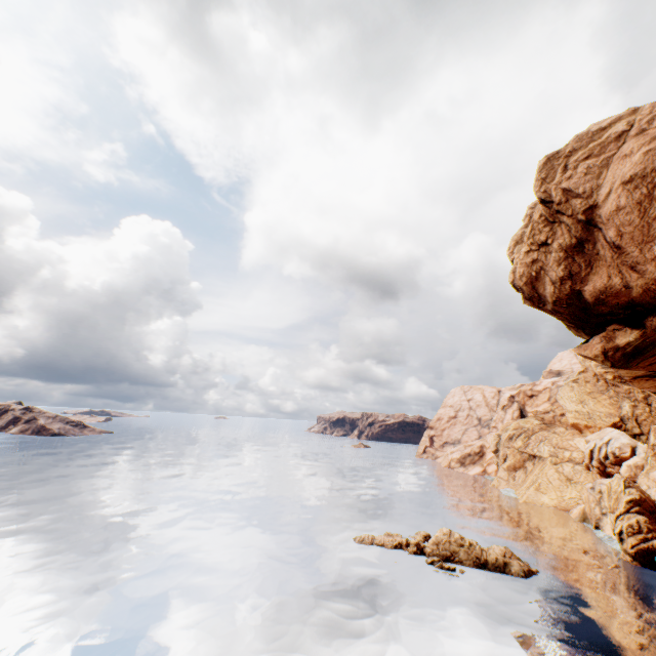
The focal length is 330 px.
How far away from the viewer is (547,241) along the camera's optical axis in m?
22.5

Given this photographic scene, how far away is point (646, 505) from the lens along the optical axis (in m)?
36.2

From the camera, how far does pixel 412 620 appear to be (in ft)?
74.8

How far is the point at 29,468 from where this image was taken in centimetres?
6150

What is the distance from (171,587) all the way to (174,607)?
2.76 meters

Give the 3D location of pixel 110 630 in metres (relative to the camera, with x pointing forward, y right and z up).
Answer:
(19.86, -13.19, -18.34)

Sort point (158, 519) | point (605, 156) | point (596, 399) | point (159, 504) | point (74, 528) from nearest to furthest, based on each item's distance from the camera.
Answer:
point (605, 156), point (74, 528), point (158, 519), point (159, 504), point (596, 399)

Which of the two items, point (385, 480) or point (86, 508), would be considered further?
point (385, 480)

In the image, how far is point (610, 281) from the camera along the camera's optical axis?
1858 cm

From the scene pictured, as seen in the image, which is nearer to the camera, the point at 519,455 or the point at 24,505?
the point at 24,505

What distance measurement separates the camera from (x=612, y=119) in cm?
1984

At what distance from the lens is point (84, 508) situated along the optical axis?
41.3 meters

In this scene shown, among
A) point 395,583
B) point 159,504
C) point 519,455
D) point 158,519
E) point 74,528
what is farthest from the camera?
point 519,455

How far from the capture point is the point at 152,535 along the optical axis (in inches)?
1355

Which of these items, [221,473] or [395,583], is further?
[221,473]

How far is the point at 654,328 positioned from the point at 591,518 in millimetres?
45205

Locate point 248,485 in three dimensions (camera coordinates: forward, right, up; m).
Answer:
(59.53, -14.42, -28.56)

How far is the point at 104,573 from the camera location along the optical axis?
26.4 m

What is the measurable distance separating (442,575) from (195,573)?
70.8 feet

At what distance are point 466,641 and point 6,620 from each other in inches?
1134

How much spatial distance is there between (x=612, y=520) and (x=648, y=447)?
12.9 metres

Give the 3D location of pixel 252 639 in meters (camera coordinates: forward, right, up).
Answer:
(19.98, -4.59, -18.95)

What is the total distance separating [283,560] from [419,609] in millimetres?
12786
